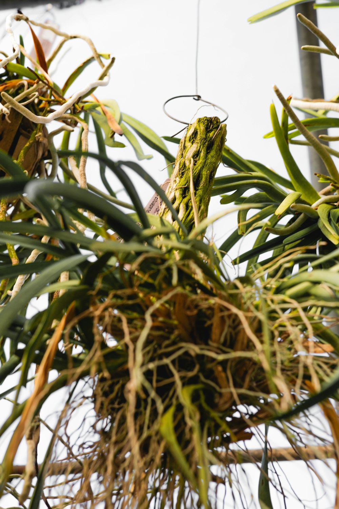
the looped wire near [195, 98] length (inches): 3.8
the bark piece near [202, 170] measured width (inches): 2.2
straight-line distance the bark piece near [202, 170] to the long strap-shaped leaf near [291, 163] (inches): 6.9
